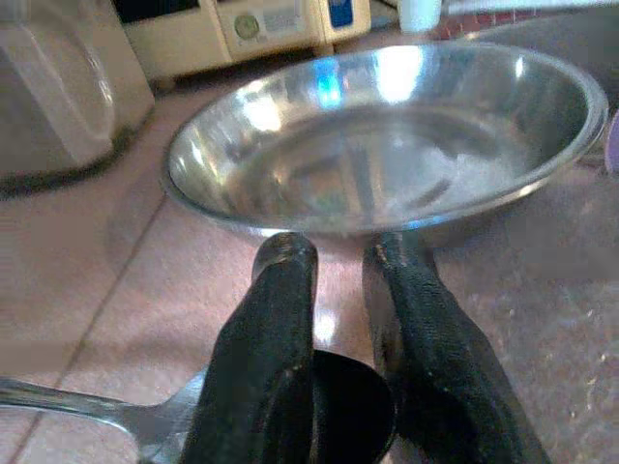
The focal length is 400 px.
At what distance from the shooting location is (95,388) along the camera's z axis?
5.04 inches

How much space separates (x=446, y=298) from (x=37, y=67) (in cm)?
23.9

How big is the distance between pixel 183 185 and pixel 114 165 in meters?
0.126

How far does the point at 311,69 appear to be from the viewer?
226 millimetres

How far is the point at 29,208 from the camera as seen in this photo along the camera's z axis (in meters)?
0.233

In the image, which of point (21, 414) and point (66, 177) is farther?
point (66, 177)

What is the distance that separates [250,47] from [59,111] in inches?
6.44

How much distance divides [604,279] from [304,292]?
0.109 m

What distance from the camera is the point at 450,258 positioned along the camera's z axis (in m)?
0.141

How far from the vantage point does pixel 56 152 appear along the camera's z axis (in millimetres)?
229

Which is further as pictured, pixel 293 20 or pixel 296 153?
pixel 293 20

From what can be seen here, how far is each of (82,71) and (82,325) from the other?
0.523 feet

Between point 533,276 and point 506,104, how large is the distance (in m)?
0.097

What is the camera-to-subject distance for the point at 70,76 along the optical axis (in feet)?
0.716

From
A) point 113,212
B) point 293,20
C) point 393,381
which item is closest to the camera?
point 393,381

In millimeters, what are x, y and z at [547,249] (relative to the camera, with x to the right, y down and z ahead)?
(85, 7, 138)

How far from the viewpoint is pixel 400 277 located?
77mm

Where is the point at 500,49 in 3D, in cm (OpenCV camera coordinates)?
(9.4, -9.1, 19.1)

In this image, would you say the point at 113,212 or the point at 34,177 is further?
the point at 34,177

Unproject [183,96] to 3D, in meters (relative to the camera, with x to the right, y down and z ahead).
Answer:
(-0.112, -0.117, 0.333)

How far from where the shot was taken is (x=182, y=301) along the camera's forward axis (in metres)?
0.151

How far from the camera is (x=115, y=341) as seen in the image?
14.1 centimetres

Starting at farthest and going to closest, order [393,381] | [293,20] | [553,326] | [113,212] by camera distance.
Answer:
[293,20]
[113,212]
[553,326]
[393,381]
